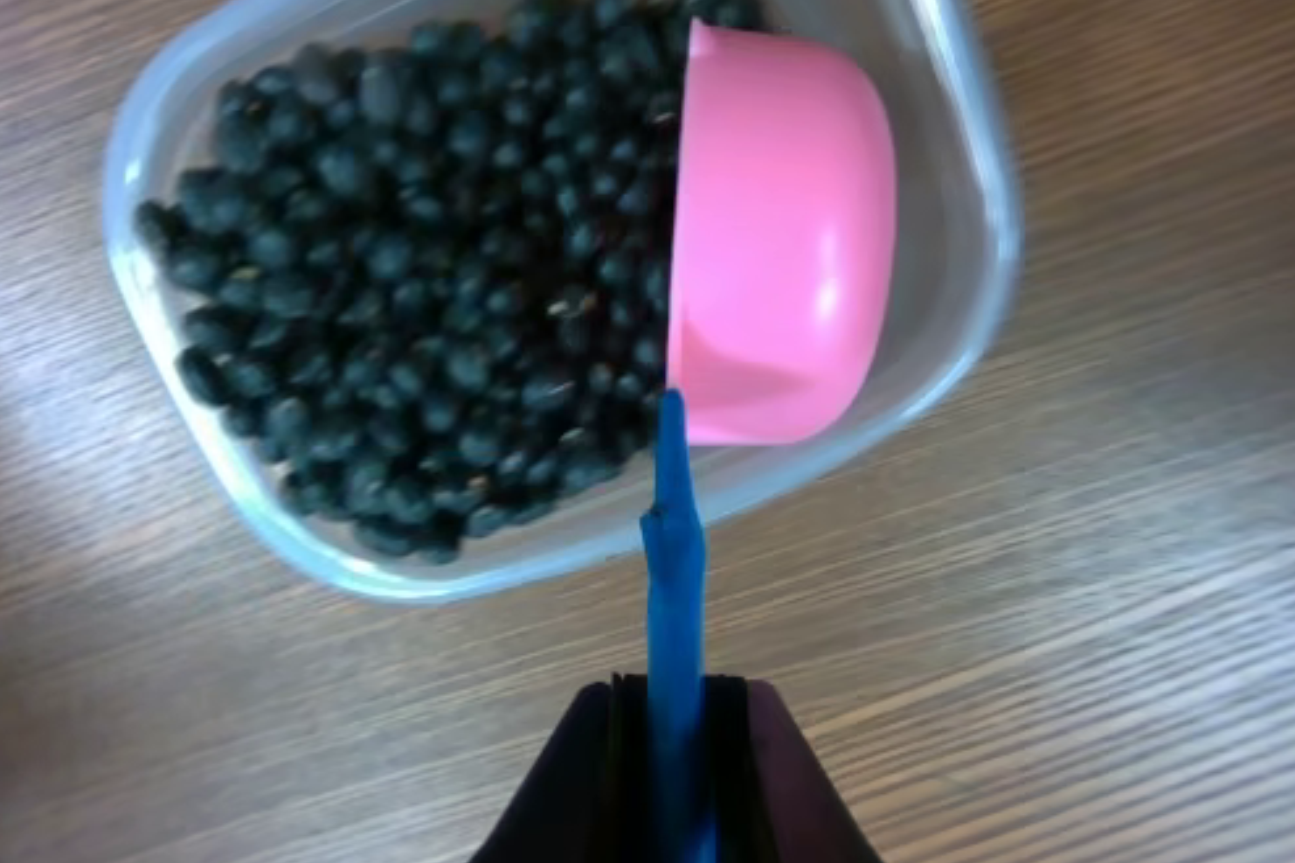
Question: camera to the pink scoop distance pls
Answer: about 0.127m

Question: Let me know the length of the pink scoop.
Answer: about 0.064m

